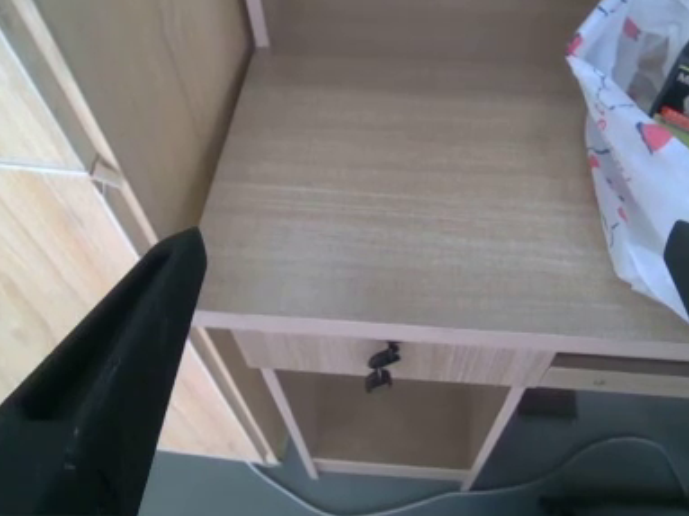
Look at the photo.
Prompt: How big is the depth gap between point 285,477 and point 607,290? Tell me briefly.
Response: Taking point 607,290 as the reference, point 285,477 is farther away by 61.2 centimeters.

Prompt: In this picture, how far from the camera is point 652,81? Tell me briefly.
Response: Point 652,81 appears at a camera distance of 58.5 centimeters.

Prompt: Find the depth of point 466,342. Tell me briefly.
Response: From the viewpoint of this photo, point 466,342 is 46.9 centimeters away.

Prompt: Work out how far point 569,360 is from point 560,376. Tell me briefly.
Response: As the crow flies, point 569,360 to point 560,376 is 4.3 centimeters.

